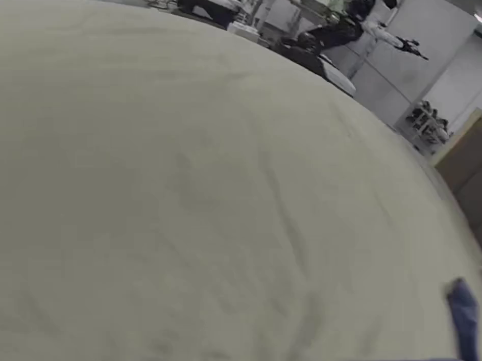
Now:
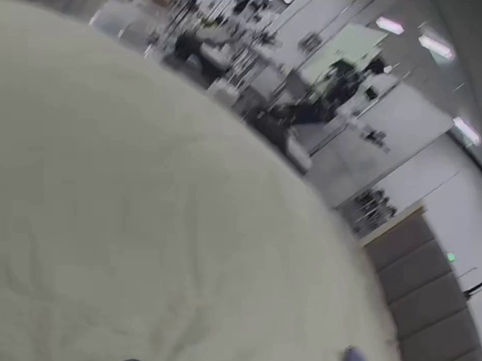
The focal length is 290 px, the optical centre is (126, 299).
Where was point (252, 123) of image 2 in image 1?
[282, 58]
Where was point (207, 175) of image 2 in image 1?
[270, 116]
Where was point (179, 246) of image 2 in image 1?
[272, 211]
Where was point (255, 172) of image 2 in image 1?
[315, 103]
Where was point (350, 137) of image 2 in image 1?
[384, 52]
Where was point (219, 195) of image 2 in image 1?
[292, 136]
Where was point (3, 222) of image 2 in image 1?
[31, 238]
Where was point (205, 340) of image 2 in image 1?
[329, 335]
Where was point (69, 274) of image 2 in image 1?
[139, 290]
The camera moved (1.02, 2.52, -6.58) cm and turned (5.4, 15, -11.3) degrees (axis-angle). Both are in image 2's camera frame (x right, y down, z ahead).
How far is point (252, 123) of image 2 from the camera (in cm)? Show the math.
Same point in image 1: (282, 58)
Lens distortion: too large to triangulate
Depth: about 199.2 cm
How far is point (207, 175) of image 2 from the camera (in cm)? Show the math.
Same point in image 1: (270, 116)
Lens distortion: too large to triangulate
Depth: about 40.0 cm
